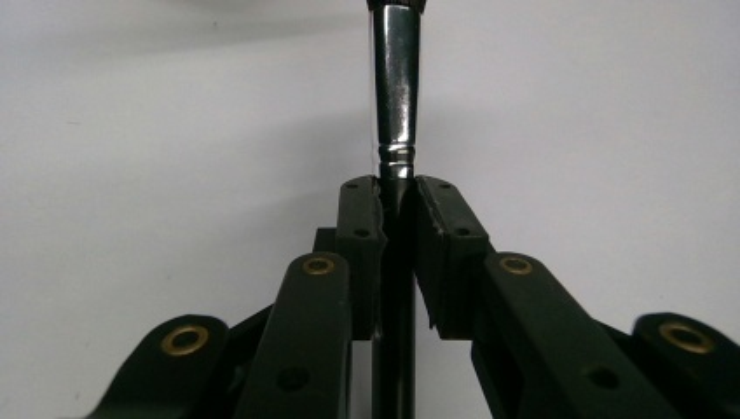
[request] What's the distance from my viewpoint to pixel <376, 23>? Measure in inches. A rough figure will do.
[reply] Approximately 4 inches
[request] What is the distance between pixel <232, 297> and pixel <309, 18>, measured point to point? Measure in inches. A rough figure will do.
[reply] Approximately 5 inches
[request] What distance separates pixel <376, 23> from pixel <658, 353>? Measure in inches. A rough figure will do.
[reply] Approximately 3 inches
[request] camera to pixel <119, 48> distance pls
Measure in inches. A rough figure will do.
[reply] Approximately 6 inches
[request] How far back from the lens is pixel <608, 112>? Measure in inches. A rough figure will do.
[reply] Approximately 7 inches
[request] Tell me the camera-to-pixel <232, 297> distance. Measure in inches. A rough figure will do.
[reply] Approximately 5 inches
